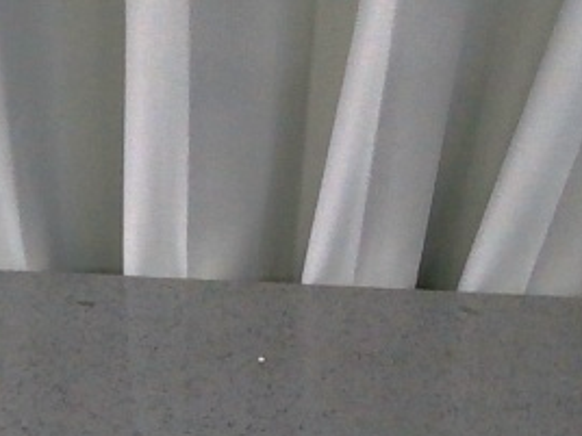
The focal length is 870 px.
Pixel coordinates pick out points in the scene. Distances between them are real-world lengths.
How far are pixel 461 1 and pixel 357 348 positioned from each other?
0.762ft

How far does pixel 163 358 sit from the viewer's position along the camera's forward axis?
56.5cm

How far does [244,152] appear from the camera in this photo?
0.614m

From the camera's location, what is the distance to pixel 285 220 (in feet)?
2.184

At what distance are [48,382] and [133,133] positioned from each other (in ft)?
0.582

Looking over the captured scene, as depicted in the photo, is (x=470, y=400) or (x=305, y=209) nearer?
(x=470, y=400)

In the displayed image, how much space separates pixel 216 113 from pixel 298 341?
16.4 centimetres

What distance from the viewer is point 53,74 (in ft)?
1.967

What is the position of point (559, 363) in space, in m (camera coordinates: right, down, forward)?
(0.180, 0.099, 0.599)

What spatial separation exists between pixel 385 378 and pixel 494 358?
81mm

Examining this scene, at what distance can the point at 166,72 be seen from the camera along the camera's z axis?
55.9 centimetres

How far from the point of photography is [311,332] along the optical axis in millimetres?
607

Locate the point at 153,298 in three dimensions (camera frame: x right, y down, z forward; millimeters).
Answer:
(-102, 60, 633)

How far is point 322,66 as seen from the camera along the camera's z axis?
0.605 meters

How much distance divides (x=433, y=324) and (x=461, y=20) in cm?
21.0

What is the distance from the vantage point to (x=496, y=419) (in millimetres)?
538

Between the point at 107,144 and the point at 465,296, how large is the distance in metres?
0.291

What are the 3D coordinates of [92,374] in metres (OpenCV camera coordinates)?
(-0.128, 0.101, 0.545)

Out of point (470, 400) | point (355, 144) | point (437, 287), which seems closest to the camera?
point (470, 400)

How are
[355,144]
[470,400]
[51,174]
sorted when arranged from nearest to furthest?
1. [470,400]
2. [355,144]
3. [51,174]

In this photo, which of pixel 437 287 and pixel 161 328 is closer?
pixel 161 328

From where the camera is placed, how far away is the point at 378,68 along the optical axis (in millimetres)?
555

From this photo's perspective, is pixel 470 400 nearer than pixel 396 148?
Yes
